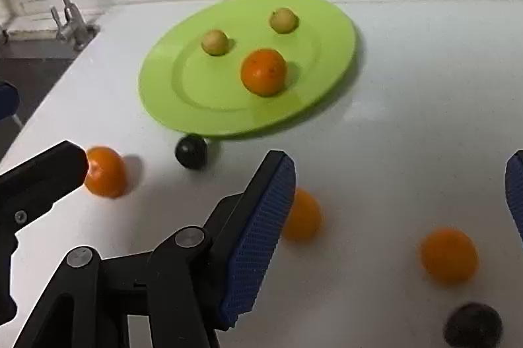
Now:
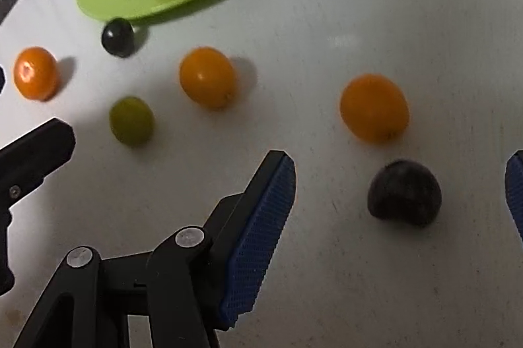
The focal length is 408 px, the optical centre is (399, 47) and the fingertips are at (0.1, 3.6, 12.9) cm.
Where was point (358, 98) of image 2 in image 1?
[438, 249]
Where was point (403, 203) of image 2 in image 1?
[473, 336]
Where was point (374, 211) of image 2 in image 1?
[448, 342]
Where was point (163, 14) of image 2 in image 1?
[236, 135]
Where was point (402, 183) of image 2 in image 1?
[474, 322]
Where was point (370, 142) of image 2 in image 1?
[443, 283]
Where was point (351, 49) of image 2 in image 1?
[420, 190]
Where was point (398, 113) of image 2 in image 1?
[469, 261]
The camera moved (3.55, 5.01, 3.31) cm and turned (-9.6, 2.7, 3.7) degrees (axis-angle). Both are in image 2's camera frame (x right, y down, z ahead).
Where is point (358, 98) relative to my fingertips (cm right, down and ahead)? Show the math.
In image 1: (438, 249)
Lens distortion: too large to triangulate
Depth by eye ≈ 18.5 cm
Right of the camera = (x - centre x) · depth / focal length = (358 - 399) · 18.5 / 408 = -1.9 cm
Down from the camera = (y - centre y) · depth / focal length = (98 - 47) · 18.5 / 408 = 2.3 cm
From the fingertips = (right, down, depth) - fingertips = (-1.9, 2.3, 18.5) - (0.1, 3.6, 12.9) = (-2.0, -1.3, 5.6) cm
Between the fingers? no
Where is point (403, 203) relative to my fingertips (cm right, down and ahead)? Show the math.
In image 1: (473, 336)
Lens distortion: too large to triangulate
Depth by eye ≈ 15.2 cm
Right of the camera ≈ 0.2 cm
Down from the camera ≈ 6.2 cm
From the fingertips = (right, down, depth) - fingertips = (0.2, 6.2, 15.2) - (0.1, 3.6, 12.9) = (0.1, 2.6, 2.3) cm
Between the fingers? no
